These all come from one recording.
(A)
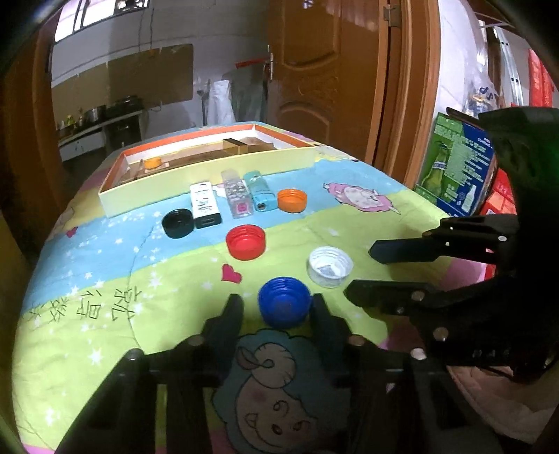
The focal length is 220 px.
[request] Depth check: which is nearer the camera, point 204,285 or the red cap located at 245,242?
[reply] Point 204,285
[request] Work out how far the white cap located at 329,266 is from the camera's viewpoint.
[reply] 0.147m
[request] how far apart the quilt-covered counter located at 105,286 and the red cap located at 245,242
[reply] 0.121m
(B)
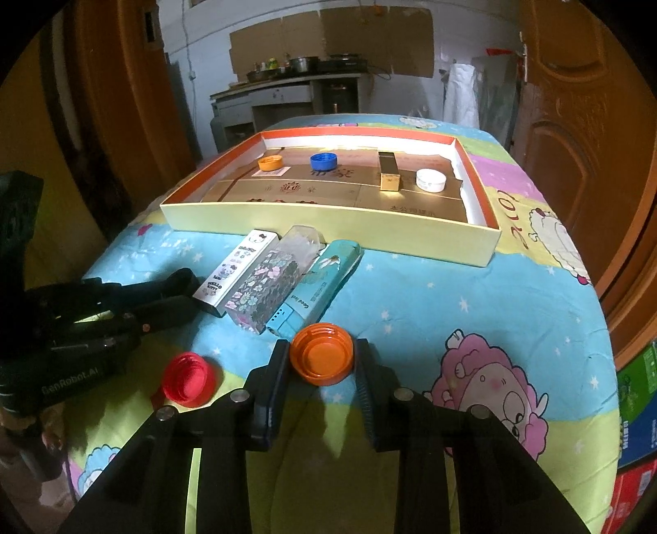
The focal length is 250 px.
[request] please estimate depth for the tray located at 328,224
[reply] 0.171m
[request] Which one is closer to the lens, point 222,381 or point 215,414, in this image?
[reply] Point 215,414
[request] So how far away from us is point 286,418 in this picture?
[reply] 0.107m
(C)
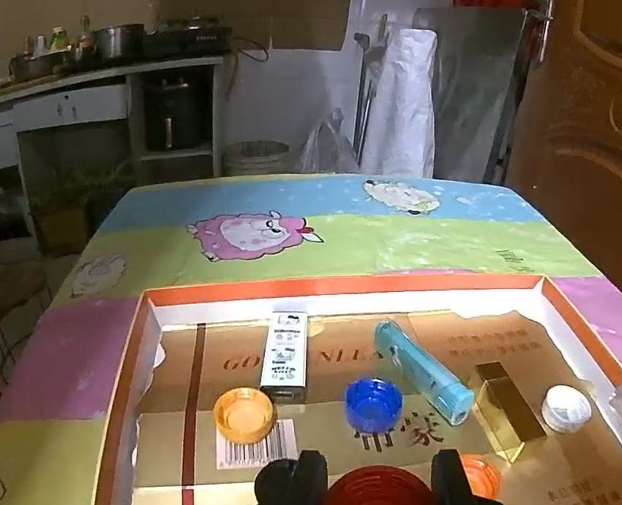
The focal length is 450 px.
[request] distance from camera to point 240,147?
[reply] 1.993m
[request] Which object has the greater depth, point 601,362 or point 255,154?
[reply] Point 255,154
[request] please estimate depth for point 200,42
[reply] 1.438m
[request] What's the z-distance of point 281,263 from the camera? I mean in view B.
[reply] 0.152m
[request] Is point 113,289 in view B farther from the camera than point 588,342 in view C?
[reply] Nope
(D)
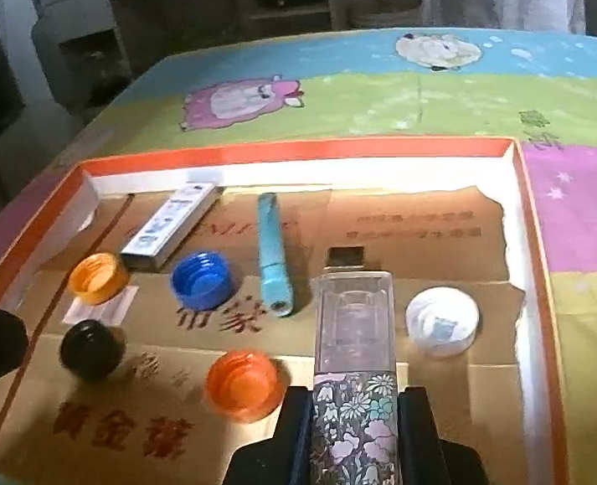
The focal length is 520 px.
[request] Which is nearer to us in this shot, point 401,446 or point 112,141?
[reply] Point 401,446
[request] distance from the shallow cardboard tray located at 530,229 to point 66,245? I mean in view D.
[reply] 0.288m
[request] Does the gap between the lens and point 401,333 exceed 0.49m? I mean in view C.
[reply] Nope
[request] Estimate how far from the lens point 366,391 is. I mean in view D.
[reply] 0.115m
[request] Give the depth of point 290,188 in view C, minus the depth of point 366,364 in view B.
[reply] 0.454m
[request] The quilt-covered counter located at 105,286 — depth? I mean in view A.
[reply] 0.124m
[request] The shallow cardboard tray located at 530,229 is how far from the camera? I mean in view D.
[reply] 0.225m
